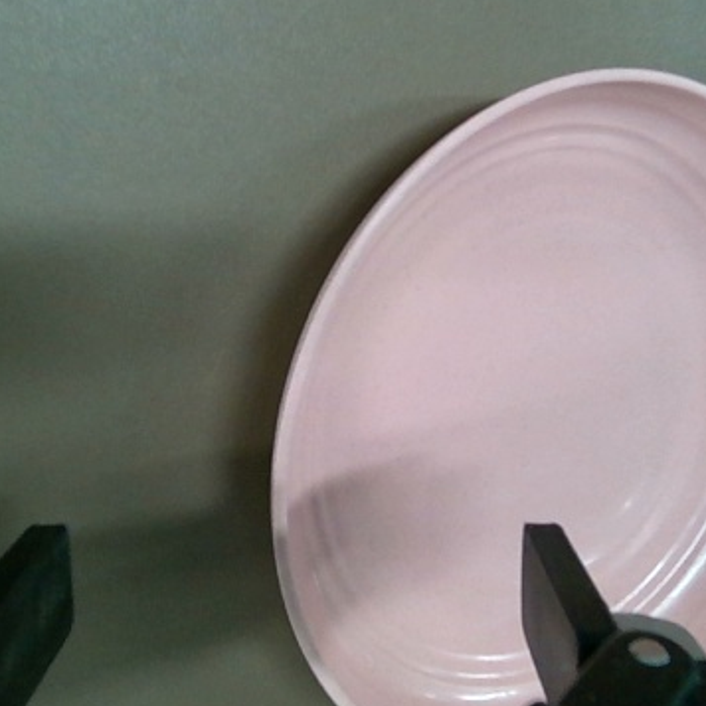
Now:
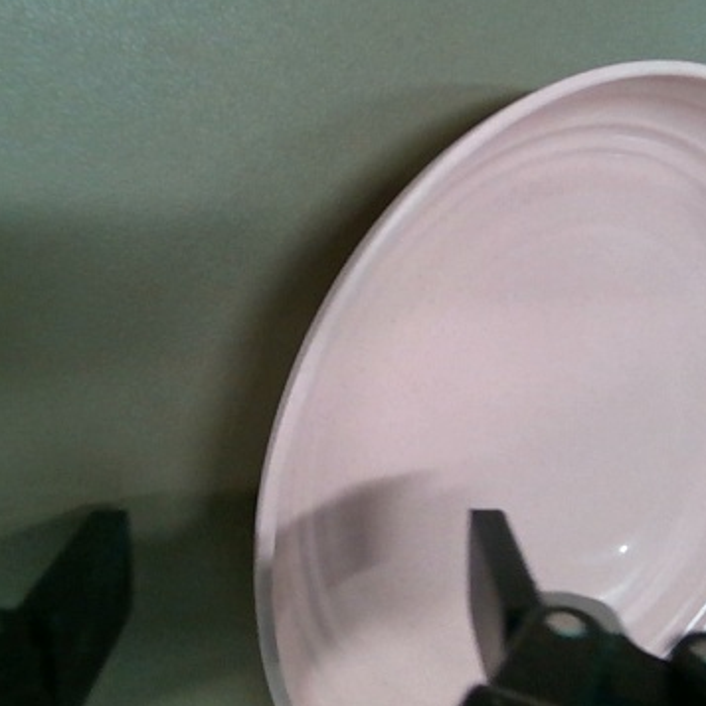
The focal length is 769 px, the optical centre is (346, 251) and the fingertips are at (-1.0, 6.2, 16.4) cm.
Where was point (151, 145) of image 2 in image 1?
[167, 168]
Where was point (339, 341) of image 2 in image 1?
[336, 326]
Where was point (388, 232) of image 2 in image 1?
[372, 231]
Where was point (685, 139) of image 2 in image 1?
[644, 135]
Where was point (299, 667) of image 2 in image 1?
[322, 618]
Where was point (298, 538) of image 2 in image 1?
[311, 505]
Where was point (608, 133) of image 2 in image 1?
[571, 132]
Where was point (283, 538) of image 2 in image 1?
[297, 507]
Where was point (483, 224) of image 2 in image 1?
[461, 219]
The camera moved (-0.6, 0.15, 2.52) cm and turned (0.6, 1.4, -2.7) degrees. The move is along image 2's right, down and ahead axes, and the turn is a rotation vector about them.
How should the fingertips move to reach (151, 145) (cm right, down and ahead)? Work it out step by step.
In image 1: (167, 168)
Lens distortion: small
Corrected for the turn = (167, 168) rotated by (-0.6, -1.4, 2.7) degrees = (151, 167)
Parallax in y = 167 - 145 = 22 px
Pixels from centre = 167 - 251 = -84 px
Depth = (focal length · move down - pixels from centre · move ahead) / parallax = (769 · 0.15 - (-84) · 2.52) / 22 = (115.35 - (-211.68)) / 22 = 327.03 / 22 = 14.9 cm
Right of the camera = (x - centre x) · depth / focal length = (151 - 346) · 14.9 / 769 = -3.8 cm
Down from the camera = (y - centre y) · depth / focal length = (145 - 251) · 14.9 / 769 = -2.1 cm
Offset = (right, down, depth) - fingertips = (-3.8, -2.1, 14.9) - (-1.0, 6.2, 16.4) = (-2.8, -8.3, -1.5) cm
Between the fingers? no
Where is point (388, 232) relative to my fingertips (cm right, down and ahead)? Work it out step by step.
In image 1: (372, 231)
Lens distortion: small
Corrected for the turn = (372, 231) rotated by (-0.6, -1.4, 2.7) degrees = (354, 240)
Parallax in x = 354 - 388 = -34 px
Pixels from centre = 354 - 346 = 8 px
Depth = (focal length · move right - pixels from centre · move ahead) / parallax = (769 · (-0.6) - 8 · 2.52) / (-34) = (-461.4 - 20.16) / (-34) = -481.56 / (-34) = 14.2 cm
Right of the camera = (x - centre x) · depth / focal length = (388 - 346) · 14.2 / 769 = 0.8 cm
Down from the camera = (y - centre y) · depth / focal length = (232 - 251) · 14.2 / 769 = -0.4 cm
Offset = (right, down, depth) - fingertips = (0.8, -0.4, 14.2) - (-1.0, 6.2, 16.4) = (1.8, -6.6, -2.2) cm
Between the fingers? no
